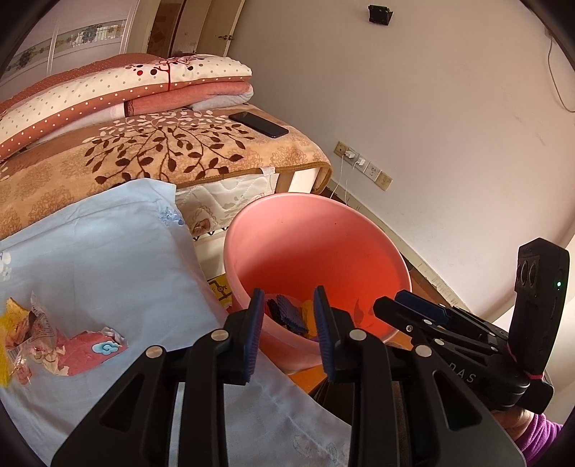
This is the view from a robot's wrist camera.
Tell me whether the phone at <259, 125> is closer to the camera than the pale blue cloth at <108, 259>.
no
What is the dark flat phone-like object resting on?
the patterned bed cover
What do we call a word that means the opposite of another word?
A word that means the opposite of another is called an antonym.
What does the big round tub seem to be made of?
plastic
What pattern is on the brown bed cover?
It has a dark leaf and branch pattern on a tan background.
